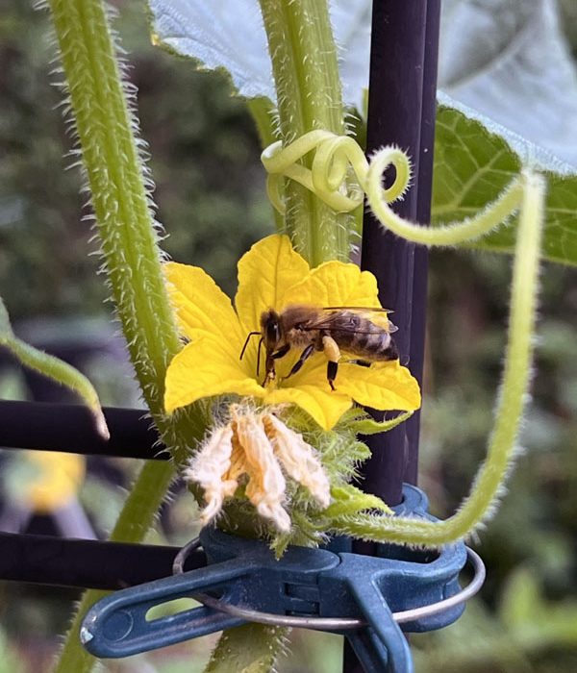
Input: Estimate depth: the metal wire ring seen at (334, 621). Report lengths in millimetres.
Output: 133 mm from the camera.
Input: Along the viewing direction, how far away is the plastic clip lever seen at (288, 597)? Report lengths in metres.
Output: About 0.136 m from the camera.
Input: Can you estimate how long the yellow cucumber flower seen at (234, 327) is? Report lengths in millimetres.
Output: About 26 mm, I think.
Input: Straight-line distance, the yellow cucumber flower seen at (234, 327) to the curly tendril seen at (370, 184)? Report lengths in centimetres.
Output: Somewhere around 2.3 cm.
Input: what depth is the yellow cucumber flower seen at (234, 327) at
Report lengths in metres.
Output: Close to 0.145 m.
